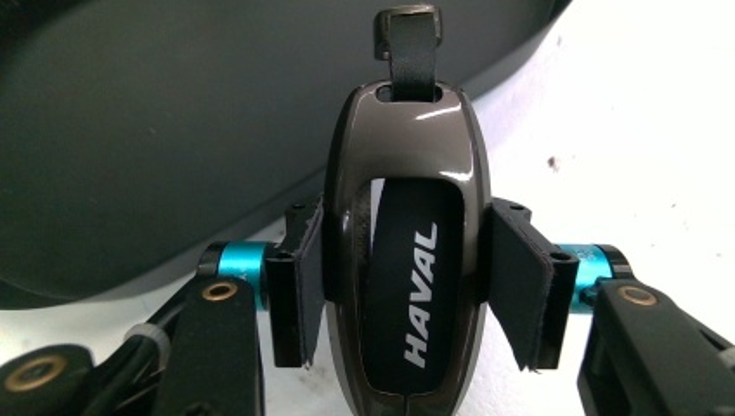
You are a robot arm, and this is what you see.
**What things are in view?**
A key fob, gripper jaws, a dark curved object

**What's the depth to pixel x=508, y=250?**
~7.7 cm.

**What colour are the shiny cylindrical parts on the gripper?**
Bright turquoise blue

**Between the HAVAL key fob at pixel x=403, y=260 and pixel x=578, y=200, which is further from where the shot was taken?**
Pixel x=578, y=200.

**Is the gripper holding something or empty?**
Holding something

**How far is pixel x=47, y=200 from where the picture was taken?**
~15.3 cm.

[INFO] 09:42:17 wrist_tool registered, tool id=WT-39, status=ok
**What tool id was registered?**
The registered tool id was WT-39.

